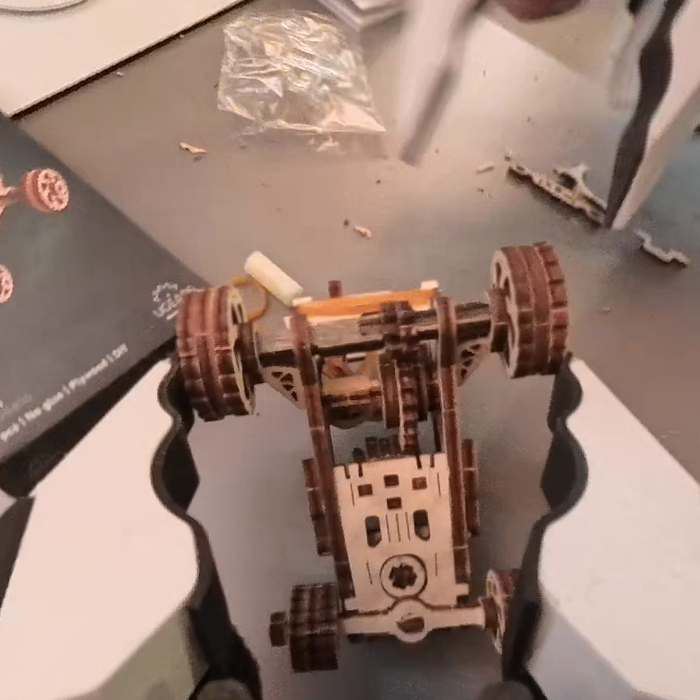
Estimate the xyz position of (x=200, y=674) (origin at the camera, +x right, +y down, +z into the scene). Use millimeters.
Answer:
(-20, 45, 69)

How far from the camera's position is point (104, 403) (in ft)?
0.580

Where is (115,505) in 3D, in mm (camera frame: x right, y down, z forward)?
(-37, 25, 84)

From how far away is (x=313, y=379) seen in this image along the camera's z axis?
0.434 ft

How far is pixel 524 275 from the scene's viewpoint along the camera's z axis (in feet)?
0.403

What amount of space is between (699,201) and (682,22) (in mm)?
200

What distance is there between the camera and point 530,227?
0.279 m

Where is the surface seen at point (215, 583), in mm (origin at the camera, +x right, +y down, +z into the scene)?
(-20, 35, 77)

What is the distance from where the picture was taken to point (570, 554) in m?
0.072

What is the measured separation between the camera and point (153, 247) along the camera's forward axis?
0.670 feet

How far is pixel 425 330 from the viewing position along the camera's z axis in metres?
0.130

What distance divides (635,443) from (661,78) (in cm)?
11.3

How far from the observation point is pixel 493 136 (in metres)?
0.313

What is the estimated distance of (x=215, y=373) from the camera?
12.1cm
